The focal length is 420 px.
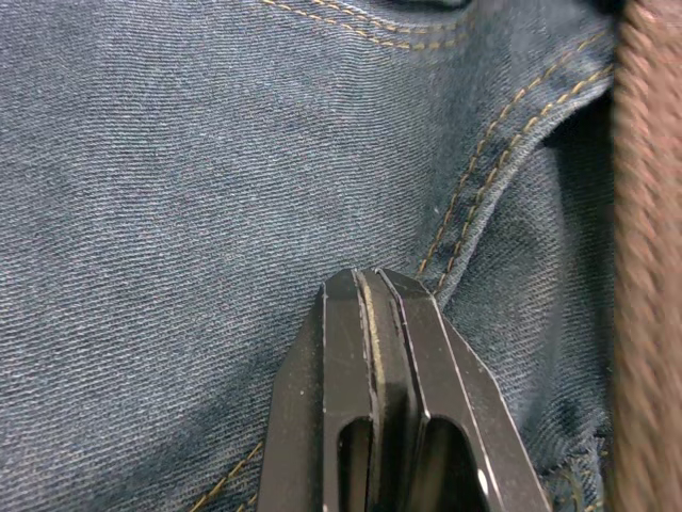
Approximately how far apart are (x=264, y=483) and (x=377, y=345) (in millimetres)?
25

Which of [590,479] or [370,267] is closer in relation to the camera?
[590,479]

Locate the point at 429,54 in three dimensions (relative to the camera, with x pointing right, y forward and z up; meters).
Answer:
(0.026, 0.121, 0.058)

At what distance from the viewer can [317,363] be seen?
0.062m

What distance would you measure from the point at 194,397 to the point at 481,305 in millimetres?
62

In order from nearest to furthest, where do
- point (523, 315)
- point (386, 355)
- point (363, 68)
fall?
1. point (386, 355)
2. point (523, 315)
3. point (363, 68)

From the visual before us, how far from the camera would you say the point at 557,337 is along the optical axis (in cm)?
8.6

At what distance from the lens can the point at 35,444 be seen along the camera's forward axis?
71 millimetres

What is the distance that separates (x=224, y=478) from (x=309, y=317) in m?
0.037

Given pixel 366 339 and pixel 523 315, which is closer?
pixel 366 339

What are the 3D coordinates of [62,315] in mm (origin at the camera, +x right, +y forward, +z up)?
(-54, 81, -12)

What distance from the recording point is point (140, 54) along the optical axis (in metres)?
0.101

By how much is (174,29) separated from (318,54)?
3.7 cm

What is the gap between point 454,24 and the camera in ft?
0.414

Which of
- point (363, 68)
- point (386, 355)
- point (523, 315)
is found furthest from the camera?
point (363, 68)

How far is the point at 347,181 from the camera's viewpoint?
10.5cm

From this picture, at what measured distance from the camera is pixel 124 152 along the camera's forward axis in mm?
94

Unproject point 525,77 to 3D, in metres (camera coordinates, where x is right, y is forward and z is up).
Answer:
(0.043, 0.097, 0.041)

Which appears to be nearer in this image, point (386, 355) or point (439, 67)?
point (386, 355)

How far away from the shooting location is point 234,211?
9.6 cm

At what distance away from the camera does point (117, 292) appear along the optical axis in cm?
8.5

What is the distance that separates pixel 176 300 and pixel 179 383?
17 mm

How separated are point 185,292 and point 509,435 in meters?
0.066
